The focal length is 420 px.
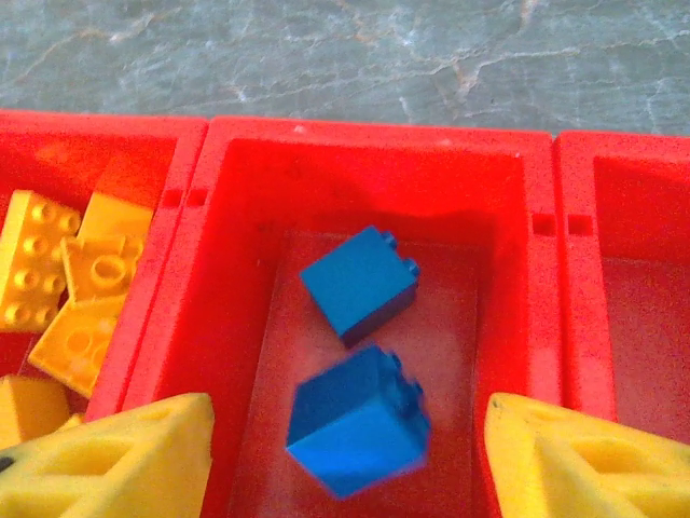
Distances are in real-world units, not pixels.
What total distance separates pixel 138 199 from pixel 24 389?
9.5 centimetres

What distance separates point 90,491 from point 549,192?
13.1 centimetres

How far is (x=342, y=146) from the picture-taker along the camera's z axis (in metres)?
0.145

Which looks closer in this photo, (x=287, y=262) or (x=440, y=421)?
(x=440, y=421)

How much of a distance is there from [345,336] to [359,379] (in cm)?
2.5

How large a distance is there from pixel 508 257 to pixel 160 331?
11.7cm

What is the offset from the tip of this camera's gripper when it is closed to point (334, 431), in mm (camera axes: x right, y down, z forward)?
(-5, 23, 45)

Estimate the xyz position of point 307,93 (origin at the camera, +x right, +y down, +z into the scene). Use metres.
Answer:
(-0.025, -0.099, 0.257)

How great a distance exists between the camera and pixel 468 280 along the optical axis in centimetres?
19.8

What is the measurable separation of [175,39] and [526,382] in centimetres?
30.4

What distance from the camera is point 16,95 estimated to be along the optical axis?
0.285m

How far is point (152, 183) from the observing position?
7.41 inches

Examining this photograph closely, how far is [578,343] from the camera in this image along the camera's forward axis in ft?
0.365

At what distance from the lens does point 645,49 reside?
24.1 centimetres

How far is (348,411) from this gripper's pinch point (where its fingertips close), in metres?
0.047

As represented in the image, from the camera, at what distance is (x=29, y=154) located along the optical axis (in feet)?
0.577

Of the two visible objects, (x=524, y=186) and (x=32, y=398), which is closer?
(x=524, y=186)

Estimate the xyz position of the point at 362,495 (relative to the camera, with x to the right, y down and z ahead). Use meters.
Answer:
(0.005, 0.098, 0.171)

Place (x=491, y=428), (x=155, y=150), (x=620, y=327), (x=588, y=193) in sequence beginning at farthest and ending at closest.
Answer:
(x=620, y=327)
(x=155, y=150)
(x=588, y=193)
(x=491, y=428)

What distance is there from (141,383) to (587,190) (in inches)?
5.64

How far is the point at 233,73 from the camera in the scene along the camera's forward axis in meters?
0.269

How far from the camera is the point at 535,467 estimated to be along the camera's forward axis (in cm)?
7.1

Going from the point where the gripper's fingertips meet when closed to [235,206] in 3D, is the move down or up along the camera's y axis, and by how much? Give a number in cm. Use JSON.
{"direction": "up", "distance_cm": 5.3}

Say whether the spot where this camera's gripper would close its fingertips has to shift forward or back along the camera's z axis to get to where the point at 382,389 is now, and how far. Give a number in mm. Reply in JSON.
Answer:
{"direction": "forward", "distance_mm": 46}

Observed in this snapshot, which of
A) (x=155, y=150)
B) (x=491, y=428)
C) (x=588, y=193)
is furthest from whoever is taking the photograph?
(x=155, y=150)

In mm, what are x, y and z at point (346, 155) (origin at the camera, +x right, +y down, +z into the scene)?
(-1, -35, 149)
